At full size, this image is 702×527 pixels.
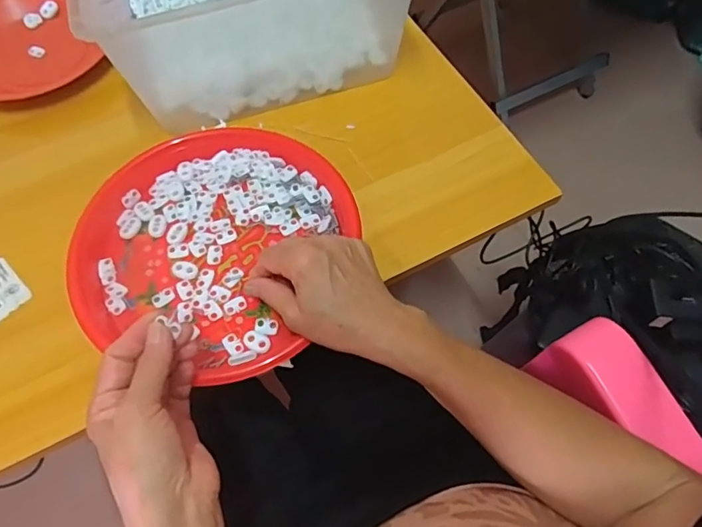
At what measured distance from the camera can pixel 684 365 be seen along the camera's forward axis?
22.83 inches

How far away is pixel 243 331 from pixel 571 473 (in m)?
0.260

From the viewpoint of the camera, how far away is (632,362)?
405 millimetres

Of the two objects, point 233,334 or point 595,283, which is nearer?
point 233,334

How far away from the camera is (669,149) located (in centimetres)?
108.4

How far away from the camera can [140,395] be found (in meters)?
0.309

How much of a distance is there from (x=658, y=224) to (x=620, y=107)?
595mm

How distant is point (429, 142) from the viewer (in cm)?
50.1

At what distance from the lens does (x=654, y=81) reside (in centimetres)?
107.6

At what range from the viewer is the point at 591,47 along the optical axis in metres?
1.084

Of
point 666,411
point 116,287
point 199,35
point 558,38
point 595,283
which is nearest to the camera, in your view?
point 666,411

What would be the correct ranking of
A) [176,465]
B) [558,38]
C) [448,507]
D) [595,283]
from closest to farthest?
[176,465] → [448,507] → [595,283] → [558,38]

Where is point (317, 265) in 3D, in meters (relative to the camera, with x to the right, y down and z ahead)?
(-0.024, 0.002, 0.373)

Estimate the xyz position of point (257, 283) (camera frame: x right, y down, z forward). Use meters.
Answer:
(-0.074, 0.016, 0.415)

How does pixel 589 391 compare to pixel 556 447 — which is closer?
pixel 556 447

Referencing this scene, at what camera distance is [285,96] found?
1.766ft

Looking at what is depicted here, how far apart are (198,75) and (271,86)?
77 millimetres

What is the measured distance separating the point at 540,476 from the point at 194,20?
0.528 m

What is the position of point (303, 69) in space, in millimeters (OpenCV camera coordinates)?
(-49, -200, 544)

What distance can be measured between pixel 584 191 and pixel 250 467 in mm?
981

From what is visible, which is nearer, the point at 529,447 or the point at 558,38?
the point at 529,447

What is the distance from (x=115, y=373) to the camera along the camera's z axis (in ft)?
1.118

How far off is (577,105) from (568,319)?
716mm
